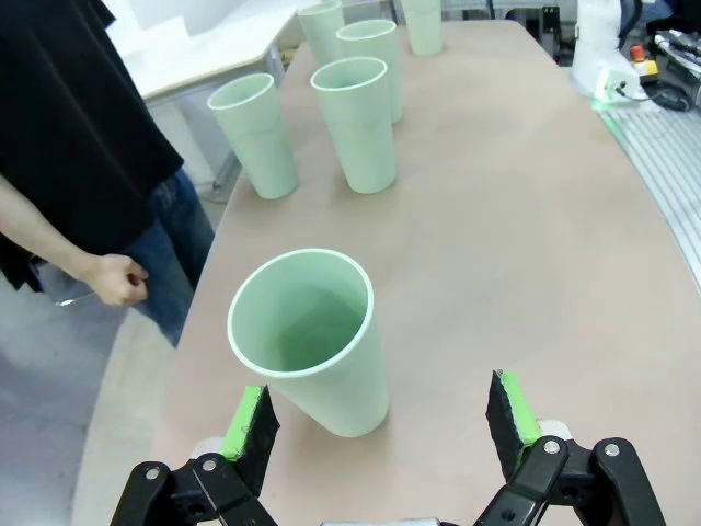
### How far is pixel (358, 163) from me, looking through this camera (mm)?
approximately 478 millimeters

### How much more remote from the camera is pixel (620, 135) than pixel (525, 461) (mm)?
approximately 636 millimeters

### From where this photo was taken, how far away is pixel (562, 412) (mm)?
approximately 299 millimeters

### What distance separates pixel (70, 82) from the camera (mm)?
approximately 421 millimeters

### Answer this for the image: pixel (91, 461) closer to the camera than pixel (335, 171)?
nope

